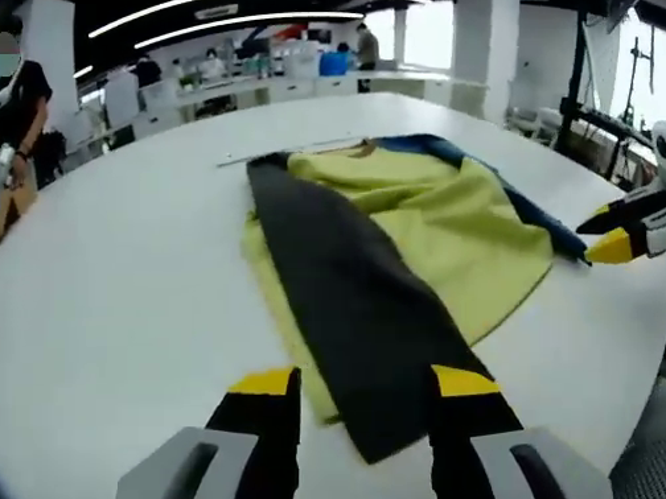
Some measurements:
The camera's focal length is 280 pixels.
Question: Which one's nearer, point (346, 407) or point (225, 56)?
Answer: point (346, 407)

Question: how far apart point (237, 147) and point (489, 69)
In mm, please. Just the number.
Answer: 3927

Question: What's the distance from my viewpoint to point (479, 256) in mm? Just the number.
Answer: 222

